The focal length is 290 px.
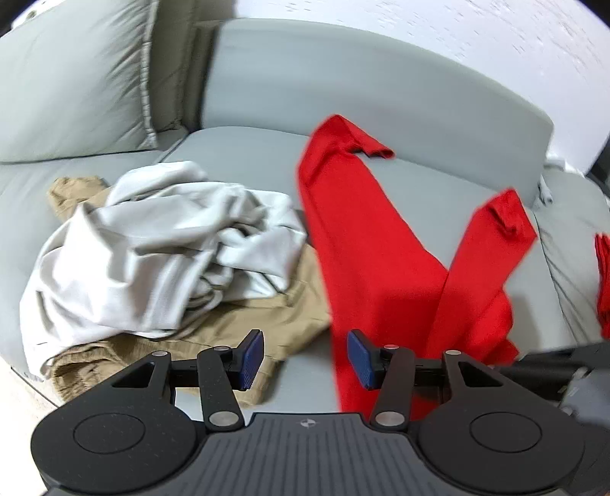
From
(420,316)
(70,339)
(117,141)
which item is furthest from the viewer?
(117,141)

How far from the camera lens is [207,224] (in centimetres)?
22.4

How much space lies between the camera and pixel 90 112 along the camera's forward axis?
1.172 feet

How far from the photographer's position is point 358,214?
387mm

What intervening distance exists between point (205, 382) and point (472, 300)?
1.108 feet

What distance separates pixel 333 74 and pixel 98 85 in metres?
0.46

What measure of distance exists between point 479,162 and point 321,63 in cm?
40.3

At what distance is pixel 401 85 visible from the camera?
0.46m

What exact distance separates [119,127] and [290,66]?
0.36 metres

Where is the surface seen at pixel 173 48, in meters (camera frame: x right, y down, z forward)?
(-0.281, -0.456, 0.410)

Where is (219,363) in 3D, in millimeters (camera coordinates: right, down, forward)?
(-29, 32, 86)

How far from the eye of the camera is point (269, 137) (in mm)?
514

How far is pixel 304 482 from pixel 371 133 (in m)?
0.60

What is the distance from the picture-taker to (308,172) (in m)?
0.44

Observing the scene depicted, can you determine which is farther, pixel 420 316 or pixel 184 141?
pixel 184 141

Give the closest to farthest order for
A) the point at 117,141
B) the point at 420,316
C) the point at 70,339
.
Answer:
the point at 70,339, the point at 420,316, the point at 117,141

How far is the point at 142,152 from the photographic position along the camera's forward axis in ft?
1.49

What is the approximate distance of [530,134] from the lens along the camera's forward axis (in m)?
0.45

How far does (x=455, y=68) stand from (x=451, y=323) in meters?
0.51

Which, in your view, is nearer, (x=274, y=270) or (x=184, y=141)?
(x=274, y=270)

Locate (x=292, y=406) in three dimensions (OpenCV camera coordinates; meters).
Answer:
(-0.013, 0.122, 0.224)

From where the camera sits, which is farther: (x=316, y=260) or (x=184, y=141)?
(x=184, y=141)

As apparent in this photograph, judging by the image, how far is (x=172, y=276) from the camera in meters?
0.20
